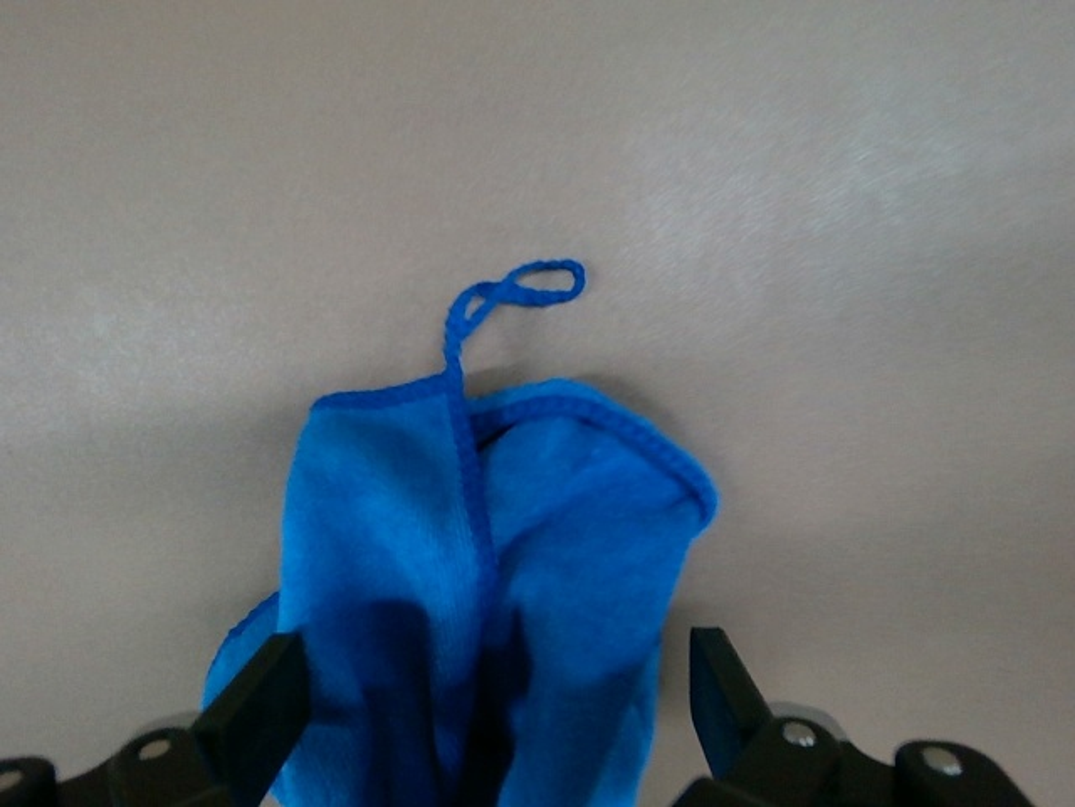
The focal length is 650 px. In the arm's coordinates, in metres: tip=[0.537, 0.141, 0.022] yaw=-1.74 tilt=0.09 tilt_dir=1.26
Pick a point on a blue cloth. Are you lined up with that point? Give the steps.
Blue cloth: pixel (489, 557)
Where the gripper would land: (498, 642)
Error right in the image ~ 0.001 m
Error up in the image ~ 0.029 m
Image right, in the arm's axes = (cos(yaw), sin(yaw)) = (cos(-1.74), sin(-1.74)) = (-0.168, -0.986)
Image up, in the arm's axes = (-sin(yaw), cos(yaw)) = (0.986, -0.168)
Move = error right * image right + error up * image up = 0.001 * (-0.168, -0.986) + 0.029 * (0.986, -0.168) = (0.028, -0.006) m
New position = tip + move = (0.537, 0.141) + (0.028, -0.006) = (0.565, 0.135) m
Distance to move = sqrt(0.028**2 + (-0.006)**2) = 0.029 m
Lined up (within 0.02 m)? 0.029 >= 0.02, so no
